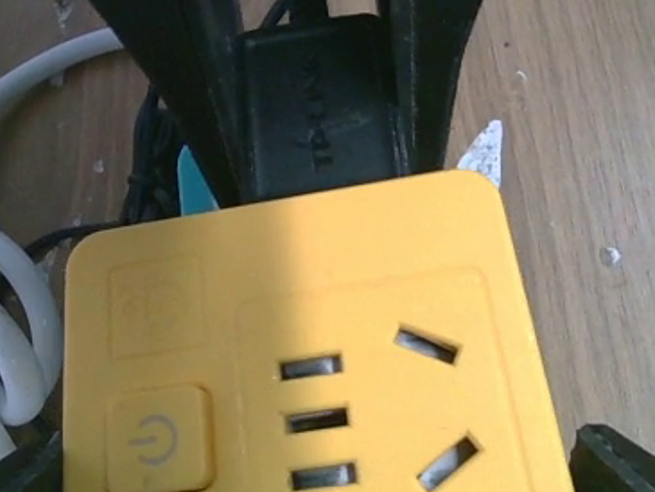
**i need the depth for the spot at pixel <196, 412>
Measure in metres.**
0.082

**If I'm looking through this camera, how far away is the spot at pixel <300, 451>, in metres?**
0.081

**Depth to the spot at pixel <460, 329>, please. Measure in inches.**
3.3

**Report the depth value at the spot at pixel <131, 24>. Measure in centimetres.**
9.6

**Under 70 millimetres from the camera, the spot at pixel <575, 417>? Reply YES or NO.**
NO

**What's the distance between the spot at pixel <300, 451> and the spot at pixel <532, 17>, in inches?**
6.4

